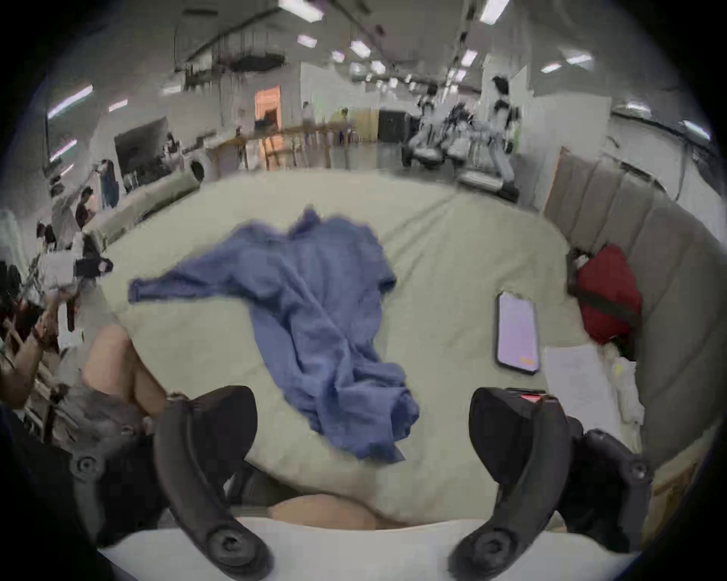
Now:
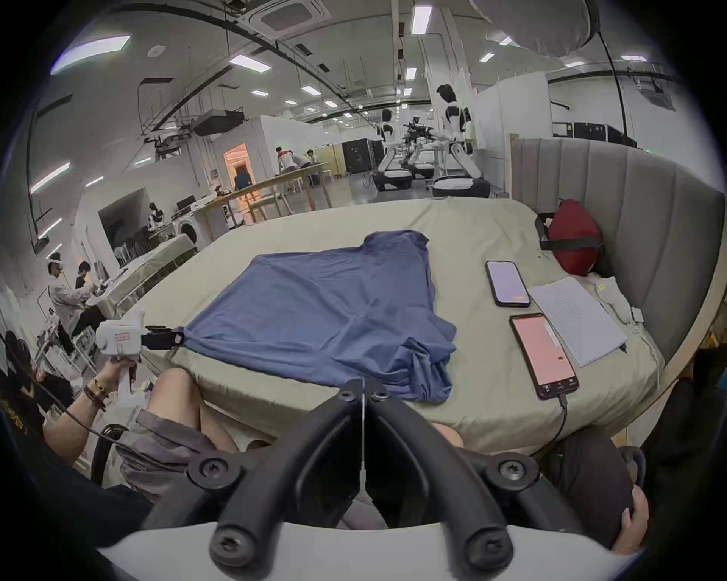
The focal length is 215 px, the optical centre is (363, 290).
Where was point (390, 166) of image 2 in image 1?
[422, 143]
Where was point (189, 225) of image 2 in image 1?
[198, 162]
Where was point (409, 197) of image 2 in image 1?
[433, 179]
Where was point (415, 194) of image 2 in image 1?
[440, 179]
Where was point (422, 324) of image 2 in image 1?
[386, 371]
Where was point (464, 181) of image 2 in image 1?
[494, 180]
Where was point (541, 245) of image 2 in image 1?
[567, 288]
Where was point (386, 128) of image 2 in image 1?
[427, 104]
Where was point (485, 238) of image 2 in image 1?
[506, 257]
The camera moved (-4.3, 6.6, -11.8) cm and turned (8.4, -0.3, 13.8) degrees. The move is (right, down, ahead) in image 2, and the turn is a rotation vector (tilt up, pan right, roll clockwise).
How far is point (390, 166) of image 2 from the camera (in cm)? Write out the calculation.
In image 1: (422, 143)
Lens distortion: too large to triangulate
Depth by eye ≈ 365.5 cm
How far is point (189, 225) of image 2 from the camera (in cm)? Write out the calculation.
In image 1: (198, 162)
Lens distortion: too large to triangulate
Depth by eye ≈ 223.7 cm
